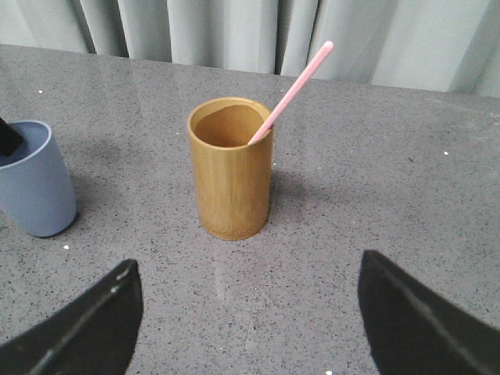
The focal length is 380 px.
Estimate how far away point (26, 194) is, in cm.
34.9
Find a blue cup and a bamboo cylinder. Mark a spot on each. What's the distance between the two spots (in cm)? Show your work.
Blue cup: at (37, 193), depth ≈ 35.4 cm
Bamboo cylinder: at (231, 171), depth ≈ 33.7 cm
Offset in the image plane ≈ 17.9 cm
Depth offset = 35.4 − 33.7 = 1.7 cm
Total distance = √(offset in the image plane² + depth offset²) = √(17.9² + 1.7²) = 18.0 cm
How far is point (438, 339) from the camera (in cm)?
7.3
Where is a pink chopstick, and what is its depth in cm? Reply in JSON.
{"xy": [325, 50], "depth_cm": 28.0}
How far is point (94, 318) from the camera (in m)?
0.084
